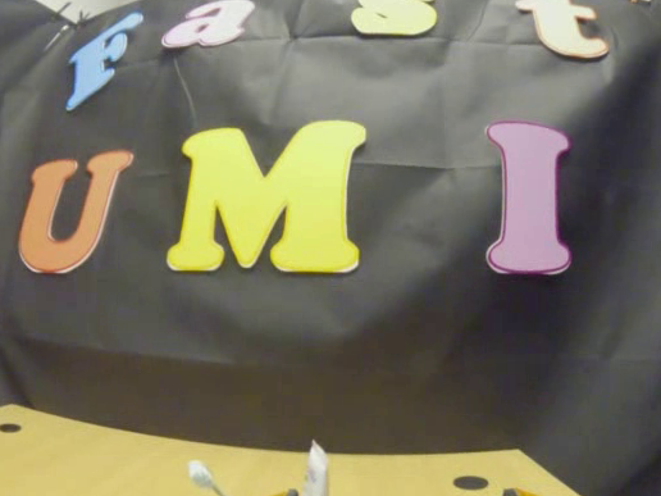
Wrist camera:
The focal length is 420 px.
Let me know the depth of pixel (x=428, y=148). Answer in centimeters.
Around 69.7 cm.

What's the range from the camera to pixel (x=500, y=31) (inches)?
About 29.6 in.

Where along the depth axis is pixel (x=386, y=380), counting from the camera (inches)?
25.0 in, roughly.

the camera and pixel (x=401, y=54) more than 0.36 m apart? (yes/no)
yes

